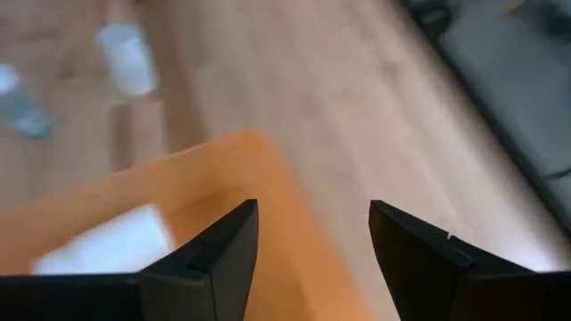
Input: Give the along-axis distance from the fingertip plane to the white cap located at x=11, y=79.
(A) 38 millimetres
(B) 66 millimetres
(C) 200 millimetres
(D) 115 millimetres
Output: (D)
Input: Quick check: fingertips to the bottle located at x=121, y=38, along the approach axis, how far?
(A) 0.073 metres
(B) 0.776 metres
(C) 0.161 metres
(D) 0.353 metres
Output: (C)
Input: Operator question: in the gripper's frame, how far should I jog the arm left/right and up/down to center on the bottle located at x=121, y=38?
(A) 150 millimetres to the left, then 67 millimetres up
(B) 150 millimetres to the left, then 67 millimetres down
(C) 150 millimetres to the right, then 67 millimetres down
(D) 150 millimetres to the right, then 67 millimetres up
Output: (A)
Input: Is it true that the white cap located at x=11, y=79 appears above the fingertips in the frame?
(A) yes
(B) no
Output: (A)
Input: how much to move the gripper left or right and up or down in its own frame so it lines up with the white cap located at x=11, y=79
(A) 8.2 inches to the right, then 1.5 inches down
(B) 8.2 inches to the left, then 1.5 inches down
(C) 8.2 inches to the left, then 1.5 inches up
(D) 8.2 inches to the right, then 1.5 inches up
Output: (C)
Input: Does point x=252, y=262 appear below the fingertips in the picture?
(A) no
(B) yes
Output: (B)
